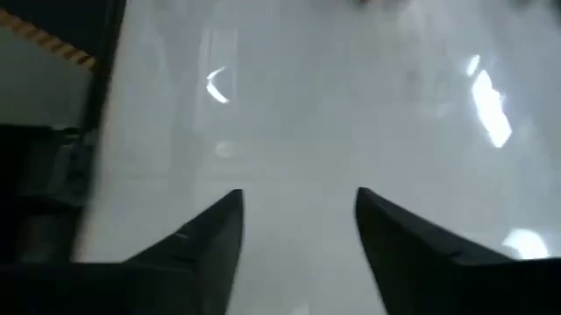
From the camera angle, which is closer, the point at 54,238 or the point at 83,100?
the point at 54,238

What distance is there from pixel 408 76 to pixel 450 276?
382 millimetres

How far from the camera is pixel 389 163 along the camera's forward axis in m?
0.328

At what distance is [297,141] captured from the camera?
315 mm

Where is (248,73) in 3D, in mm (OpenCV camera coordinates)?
(-36, -97, 337)

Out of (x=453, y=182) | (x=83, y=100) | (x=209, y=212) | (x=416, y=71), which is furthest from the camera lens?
(x=416, y=71)

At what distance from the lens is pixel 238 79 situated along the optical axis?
0.331 m

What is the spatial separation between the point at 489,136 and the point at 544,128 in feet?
0.341

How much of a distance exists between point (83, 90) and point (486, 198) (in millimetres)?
459

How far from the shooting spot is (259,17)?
37.6cm

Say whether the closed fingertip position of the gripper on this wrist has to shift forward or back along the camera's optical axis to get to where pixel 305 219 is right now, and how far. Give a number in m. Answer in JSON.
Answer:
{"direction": "forward", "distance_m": 0.175}

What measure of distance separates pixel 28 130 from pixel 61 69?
0.328 feet

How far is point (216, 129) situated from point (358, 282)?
8.20 inches

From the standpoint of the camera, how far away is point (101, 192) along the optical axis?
0.839 feet

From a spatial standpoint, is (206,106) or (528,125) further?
(528,125)

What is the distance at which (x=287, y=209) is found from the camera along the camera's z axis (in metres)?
0.284

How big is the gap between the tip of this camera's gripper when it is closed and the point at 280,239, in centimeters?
17.4

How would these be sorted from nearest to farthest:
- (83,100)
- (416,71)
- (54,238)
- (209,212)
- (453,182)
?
(209,212) < (54,238) < (83,100) < (453,182) < (416,71)

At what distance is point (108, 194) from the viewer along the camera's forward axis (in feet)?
0.842

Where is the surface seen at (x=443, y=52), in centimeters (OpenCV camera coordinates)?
(24.5, -15.4, 42.2)

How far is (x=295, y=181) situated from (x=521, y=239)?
0.272m

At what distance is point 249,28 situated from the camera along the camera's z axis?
36.5 centimetres

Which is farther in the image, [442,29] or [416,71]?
[442,29]

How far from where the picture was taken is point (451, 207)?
0.322m

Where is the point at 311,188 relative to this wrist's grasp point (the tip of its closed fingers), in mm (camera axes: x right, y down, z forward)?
(23, 15, 188)

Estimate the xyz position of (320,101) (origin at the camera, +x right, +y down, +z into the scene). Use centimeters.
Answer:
(4.9, -6.6, 34.3)

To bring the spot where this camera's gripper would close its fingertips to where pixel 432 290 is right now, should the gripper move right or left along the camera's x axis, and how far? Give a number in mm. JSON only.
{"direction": "right", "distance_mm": 24}
